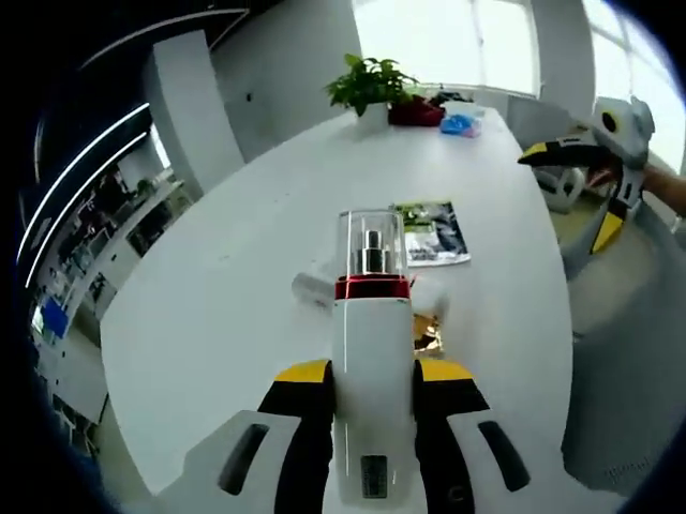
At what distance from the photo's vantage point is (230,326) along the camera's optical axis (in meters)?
0.280

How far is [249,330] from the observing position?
27.1 centimetres

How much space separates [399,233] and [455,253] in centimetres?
20.7

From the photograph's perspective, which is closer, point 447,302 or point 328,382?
point 328,382

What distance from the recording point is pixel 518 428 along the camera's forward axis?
0.135 metres

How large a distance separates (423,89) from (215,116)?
2216 mm

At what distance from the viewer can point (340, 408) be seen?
8.7cm

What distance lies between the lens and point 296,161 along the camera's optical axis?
732 millimetres

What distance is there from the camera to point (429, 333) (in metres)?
0.227

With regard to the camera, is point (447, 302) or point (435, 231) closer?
point (447, 302)

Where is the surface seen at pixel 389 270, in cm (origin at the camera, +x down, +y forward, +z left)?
(0.3, 10.7, -1.1)

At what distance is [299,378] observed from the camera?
83mm

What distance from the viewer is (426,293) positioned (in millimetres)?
236

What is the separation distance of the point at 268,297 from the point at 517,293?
0.337m

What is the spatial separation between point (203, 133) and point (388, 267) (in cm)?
275.8

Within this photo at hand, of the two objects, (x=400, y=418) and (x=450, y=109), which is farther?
(x=450, y=109)

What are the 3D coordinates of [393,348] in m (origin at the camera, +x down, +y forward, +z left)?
(0.036, 0.093, -0.012)
